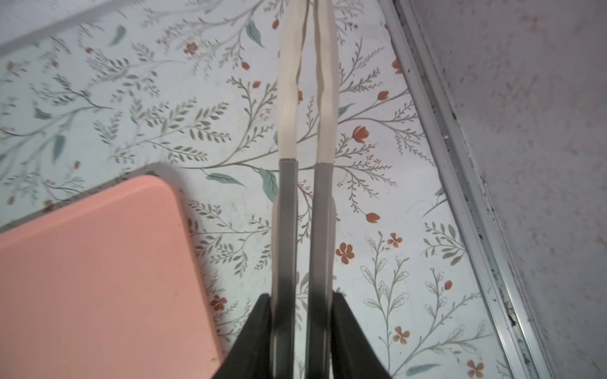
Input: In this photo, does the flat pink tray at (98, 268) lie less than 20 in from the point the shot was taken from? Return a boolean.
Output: true
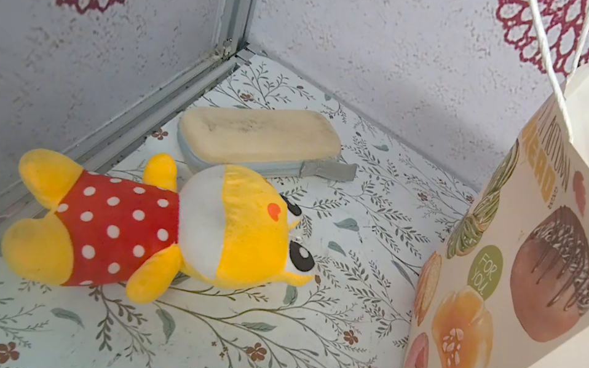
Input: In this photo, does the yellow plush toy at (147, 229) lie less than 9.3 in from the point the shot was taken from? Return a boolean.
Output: false
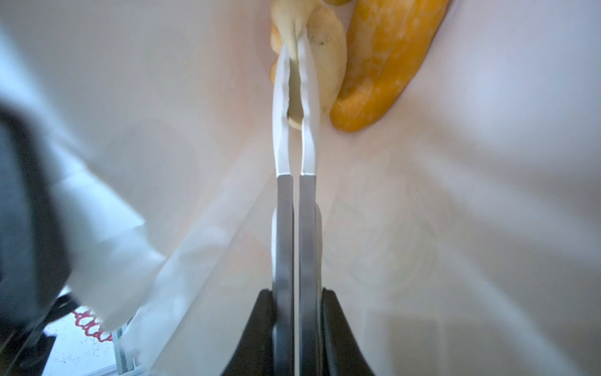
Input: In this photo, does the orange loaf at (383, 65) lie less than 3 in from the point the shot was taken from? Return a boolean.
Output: false
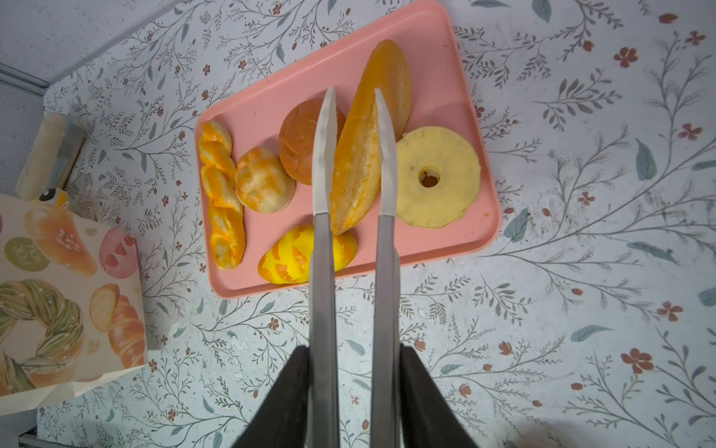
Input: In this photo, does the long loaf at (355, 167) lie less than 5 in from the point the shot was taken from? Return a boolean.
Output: false
